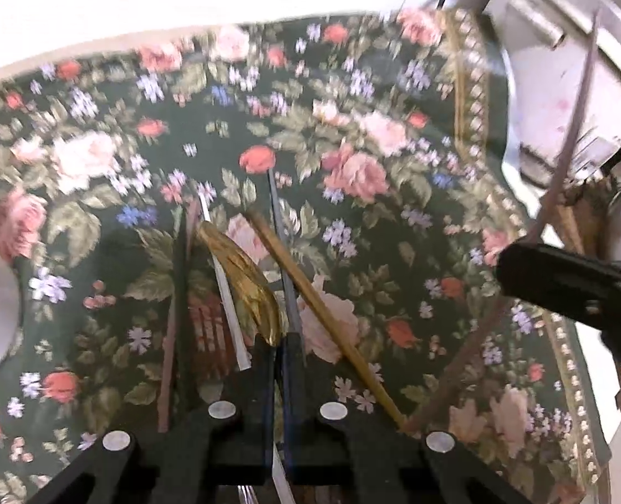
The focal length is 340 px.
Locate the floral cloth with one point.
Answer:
(390,166)

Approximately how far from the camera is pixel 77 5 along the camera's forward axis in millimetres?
186

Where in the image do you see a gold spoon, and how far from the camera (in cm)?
(243, 269), 13.2 cm

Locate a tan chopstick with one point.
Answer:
(324, 314)

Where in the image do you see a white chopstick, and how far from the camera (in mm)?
[232, 311], 192 mm

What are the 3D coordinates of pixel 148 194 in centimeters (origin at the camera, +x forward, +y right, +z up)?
(20.9, -10.8, 4.0)

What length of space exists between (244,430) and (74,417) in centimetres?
13.6

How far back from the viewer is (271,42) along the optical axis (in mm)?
291

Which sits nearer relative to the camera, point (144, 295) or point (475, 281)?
point (144, 295)

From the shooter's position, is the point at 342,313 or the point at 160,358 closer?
the point at 160,358

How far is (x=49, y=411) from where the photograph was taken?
5.15 inches

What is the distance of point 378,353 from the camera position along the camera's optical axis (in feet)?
0.66

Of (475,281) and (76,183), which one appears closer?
(76,183)

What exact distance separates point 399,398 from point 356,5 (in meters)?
0.39

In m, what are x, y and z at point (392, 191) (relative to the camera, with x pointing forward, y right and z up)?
(0.272, 0.068, 0.049)

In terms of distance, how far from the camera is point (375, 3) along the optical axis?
1.041ft

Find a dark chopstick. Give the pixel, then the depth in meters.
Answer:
(179, 299), 0.185 meters

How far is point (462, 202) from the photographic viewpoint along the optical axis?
0.30 m

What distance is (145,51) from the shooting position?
0.824 feet

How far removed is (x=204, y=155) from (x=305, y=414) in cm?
20.8

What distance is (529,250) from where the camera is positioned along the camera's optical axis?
0.318 ft

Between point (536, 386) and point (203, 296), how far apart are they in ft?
0.93
